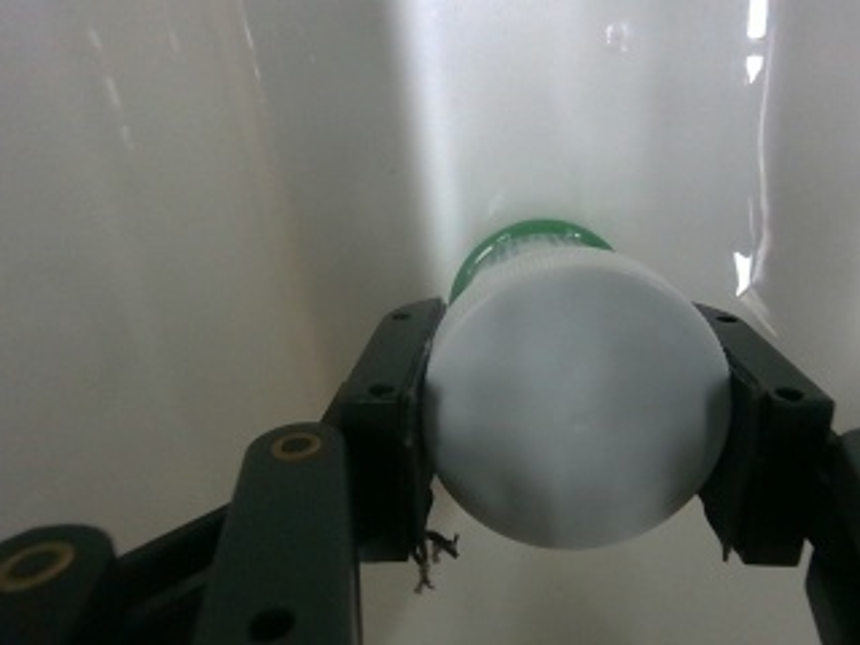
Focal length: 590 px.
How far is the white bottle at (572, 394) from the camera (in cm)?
8.0
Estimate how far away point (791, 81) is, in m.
0.123
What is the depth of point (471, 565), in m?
0.175
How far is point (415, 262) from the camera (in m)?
0.138
